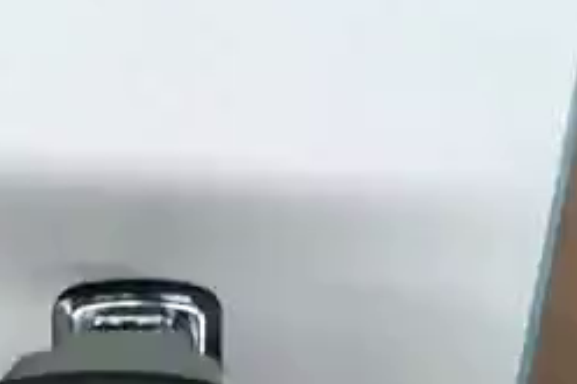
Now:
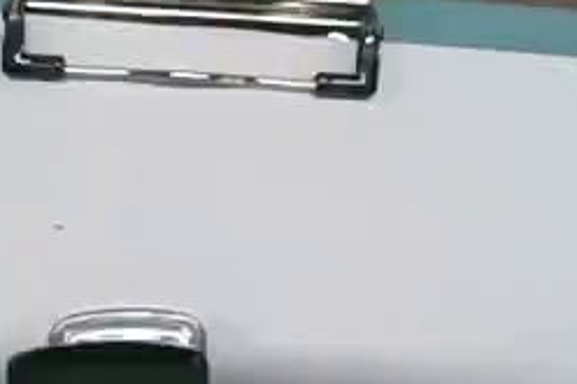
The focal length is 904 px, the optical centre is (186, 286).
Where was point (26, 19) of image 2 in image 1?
out of view
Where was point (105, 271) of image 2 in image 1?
out of view
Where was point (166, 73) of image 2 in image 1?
out of view
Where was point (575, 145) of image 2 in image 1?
out of view
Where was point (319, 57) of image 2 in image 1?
out of view
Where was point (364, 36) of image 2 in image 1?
out of view
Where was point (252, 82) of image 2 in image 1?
out of view
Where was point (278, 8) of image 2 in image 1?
out of view
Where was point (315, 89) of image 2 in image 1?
out of view
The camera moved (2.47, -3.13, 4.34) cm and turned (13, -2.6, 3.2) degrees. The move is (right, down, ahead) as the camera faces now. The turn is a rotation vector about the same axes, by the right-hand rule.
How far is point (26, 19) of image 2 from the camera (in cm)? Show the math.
Same point in image 1: out of view, so can't triangulate
Estimated depth: about 22.8 cm
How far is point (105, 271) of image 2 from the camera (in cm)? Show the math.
Same point in image 1: out of view, so can't triangulate
Estimated depth: about 22.8 cm
